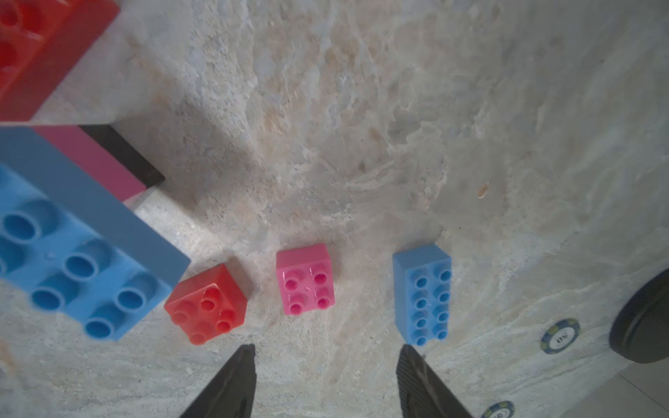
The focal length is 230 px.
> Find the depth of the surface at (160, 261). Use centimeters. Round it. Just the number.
9
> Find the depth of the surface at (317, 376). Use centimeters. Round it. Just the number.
20
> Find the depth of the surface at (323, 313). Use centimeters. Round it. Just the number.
17
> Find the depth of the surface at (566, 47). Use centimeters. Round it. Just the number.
14
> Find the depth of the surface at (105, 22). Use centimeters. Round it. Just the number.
10
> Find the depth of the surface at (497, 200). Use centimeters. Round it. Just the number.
16
